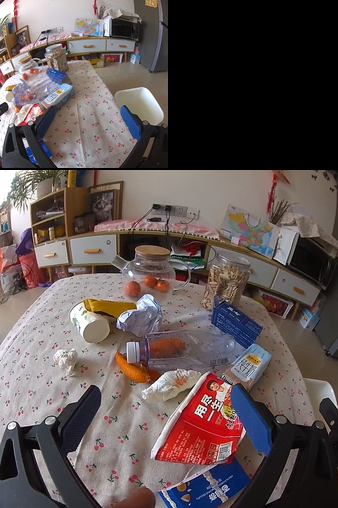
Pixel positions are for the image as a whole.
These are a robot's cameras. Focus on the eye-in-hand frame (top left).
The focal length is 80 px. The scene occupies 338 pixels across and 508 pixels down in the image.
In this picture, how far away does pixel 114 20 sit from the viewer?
0.672 meters

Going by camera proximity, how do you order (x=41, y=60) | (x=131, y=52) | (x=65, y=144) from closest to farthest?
(x=65, y=144) < (x=41, y=60) < (x=131, y=52)

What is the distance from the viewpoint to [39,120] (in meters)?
0.071

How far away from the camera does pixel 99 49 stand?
3.148ft

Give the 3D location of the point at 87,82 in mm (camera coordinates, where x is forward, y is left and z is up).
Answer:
(343, -14, 6)

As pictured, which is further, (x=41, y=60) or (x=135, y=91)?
(x=41, y=60)

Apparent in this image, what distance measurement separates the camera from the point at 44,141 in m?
0.160

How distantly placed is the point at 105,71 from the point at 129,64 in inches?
19.61

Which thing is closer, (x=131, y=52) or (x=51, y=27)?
(x=51, y=27)

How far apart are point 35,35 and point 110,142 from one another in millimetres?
1445

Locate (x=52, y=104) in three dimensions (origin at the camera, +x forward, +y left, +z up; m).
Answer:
(0.221, 0.095, -0.062)

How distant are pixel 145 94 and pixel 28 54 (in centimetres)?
126.8

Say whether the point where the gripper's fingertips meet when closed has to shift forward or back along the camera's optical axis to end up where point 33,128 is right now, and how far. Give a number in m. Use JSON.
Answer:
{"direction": "back", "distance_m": 0.068}

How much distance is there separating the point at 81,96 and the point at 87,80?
0.305ft

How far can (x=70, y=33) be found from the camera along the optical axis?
90.3 centimetres

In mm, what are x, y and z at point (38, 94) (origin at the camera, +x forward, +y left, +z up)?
(253, 165, -37)

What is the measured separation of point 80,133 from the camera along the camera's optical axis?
0.595 feet

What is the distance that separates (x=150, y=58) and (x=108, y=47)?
678 mm

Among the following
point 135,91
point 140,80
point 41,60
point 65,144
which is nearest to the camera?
point 65,144

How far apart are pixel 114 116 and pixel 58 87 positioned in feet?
0.815

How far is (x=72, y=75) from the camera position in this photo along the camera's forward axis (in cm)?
38.7

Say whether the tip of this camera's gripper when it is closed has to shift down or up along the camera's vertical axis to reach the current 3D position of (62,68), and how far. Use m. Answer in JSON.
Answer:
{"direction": "up", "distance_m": 0.115}

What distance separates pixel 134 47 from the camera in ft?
3.267

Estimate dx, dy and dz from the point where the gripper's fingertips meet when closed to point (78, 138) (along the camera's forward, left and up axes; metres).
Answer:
(0.041, 0.023, -0.102)

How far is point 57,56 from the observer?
0.342 meters

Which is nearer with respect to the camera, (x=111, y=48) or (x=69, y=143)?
(x=69, y=143)

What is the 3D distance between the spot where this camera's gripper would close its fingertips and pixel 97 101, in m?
0.142
